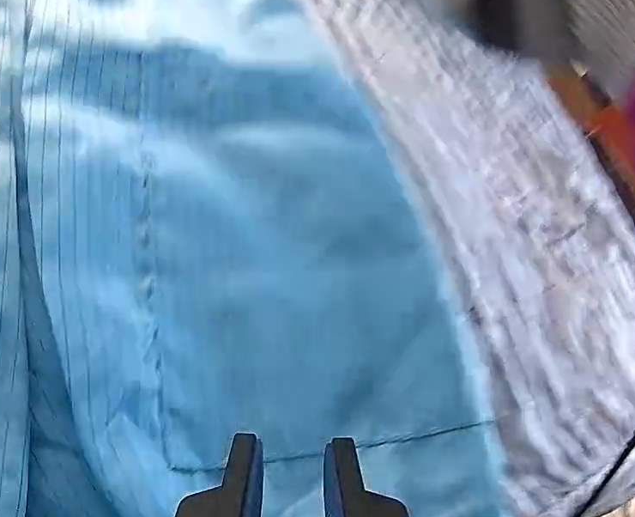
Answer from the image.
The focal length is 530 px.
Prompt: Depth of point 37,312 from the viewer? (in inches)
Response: 5.9 inches.

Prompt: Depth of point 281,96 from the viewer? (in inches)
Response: 10.8 inches.

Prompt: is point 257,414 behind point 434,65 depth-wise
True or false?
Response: False.

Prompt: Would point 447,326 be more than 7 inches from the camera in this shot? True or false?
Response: True.

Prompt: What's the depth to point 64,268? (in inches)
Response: 6.4 inches.

